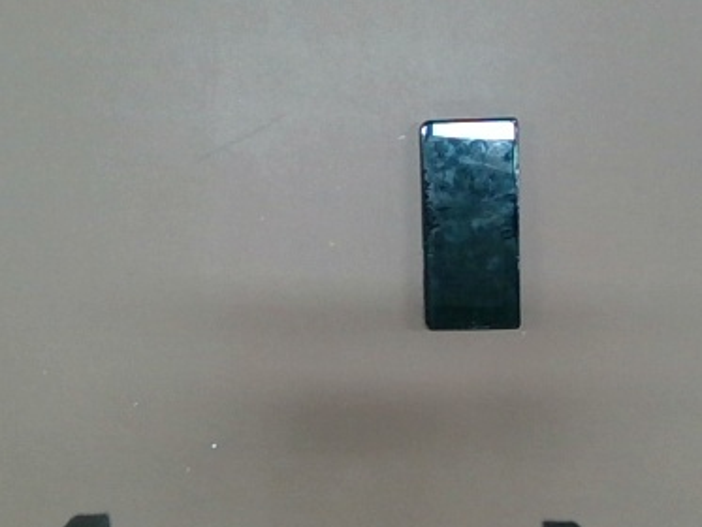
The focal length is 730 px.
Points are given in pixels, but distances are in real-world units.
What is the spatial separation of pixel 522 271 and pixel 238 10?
0.932ft

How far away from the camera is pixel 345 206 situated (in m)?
0.55

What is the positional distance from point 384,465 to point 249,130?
27.7 cm

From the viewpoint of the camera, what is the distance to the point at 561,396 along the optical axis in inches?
21.90

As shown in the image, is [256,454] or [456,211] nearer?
[456,211]

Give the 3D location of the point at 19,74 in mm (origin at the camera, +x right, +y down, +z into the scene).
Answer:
(-242, -138, 542)

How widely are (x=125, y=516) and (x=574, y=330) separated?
0.38 m

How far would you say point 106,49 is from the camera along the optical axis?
1.765 feet

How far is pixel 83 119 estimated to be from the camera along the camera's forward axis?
544 mm

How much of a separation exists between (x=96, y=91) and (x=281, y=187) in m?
0.15

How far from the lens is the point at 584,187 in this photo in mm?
538

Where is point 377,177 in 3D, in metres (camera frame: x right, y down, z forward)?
(0.020, -0.064, 0.543)

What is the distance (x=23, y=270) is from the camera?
55.9cm

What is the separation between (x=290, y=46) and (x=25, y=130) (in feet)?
0.68

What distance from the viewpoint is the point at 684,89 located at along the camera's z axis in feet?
1.73

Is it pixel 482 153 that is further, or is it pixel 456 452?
pixel 456 452

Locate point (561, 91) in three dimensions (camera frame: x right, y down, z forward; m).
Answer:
(0.155, -0.127, 0.531)

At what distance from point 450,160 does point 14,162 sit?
0.32 metres

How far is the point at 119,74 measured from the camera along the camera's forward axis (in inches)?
21.25

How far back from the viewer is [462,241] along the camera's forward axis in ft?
1.77
